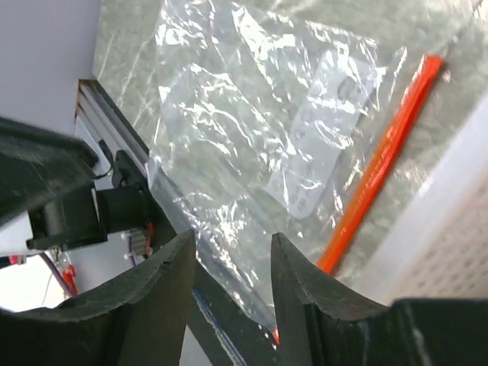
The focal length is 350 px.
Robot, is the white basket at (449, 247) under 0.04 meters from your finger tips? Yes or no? No.
